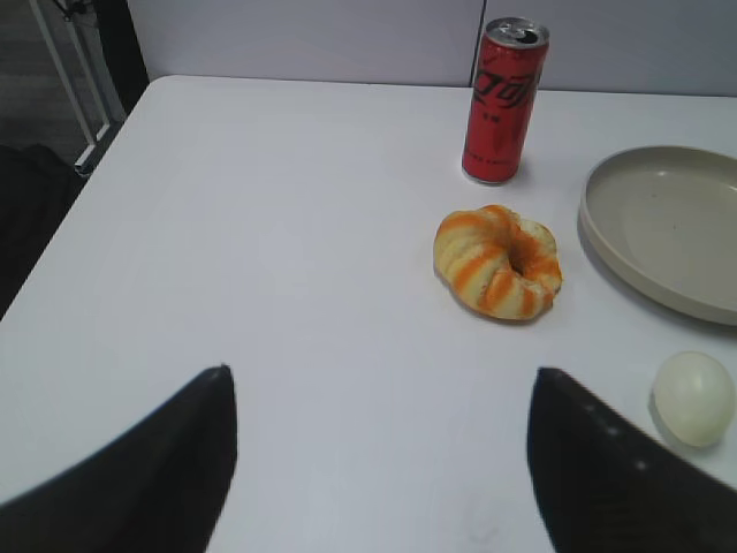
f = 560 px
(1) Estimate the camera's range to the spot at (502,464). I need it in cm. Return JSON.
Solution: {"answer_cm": 32.8}
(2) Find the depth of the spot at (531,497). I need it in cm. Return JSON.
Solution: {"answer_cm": 31.6}
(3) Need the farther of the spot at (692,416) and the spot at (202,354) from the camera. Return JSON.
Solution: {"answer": "spot at (202,354)"}
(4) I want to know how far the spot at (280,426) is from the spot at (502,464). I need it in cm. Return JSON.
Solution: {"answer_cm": 13.2}
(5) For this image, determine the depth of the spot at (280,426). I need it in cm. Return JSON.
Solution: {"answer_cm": 33.9}
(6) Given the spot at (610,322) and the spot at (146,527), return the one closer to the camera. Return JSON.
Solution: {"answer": "spot at (146,527)"}
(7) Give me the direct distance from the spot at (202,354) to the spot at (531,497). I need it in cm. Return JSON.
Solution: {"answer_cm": 22.2}
